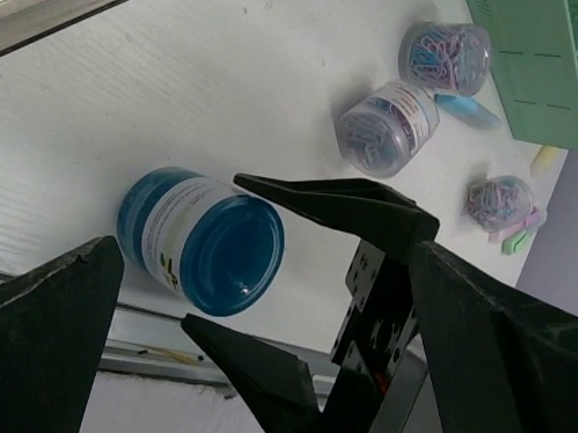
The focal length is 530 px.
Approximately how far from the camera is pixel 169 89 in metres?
0.295

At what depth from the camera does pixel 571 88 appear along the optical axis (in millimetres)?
520

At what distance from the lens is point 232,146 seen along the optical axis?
0.339 metres

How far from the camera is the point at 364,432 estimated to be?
8.77 inches

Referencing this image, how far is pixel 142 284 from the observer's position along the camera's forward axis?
321 mm

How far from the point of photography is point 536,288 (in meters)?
0.861

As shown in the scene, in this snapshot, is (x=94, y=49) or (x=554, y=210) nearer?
(x=94, y=49)

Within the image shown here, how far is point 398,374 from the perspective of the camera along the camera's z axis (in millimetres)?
217

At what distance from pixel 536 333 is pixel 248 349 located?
0.750 ft

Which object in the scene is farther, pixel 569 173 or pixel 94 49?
pixel 569 173

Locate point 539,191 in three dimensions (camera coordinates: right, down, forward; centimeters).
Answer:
(36.6, -3.7, 77.6)

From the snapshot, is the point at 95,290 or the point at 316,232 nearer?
the point at 95,290

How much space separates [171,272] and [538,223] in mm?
663

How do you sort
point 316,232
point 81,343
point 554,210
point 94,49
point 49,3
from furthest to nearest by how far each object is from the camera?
point 554,210, point 316,232, point 94,49, point 49,3, point 81,343

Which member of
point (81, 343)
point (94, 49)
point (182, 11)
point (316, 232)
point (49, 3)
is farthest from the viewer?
point (316, 232)

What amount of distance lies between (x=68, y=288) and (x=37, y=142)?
16.6cm

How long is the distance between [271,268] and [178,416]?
5.90 inches

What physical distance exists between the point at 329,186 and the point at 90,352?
0.603 ft

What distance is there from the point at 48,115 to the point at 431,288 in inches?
8.11

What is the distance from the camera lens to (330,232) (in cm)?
44.1

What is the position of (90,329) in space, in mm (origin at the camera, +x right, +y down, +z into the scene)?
(-47, 27, 127)

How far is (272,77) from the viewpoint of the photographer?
0.347m

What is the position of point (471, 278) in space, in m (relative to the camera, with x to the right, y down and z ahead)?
(0.036, 0.012, 0.107)
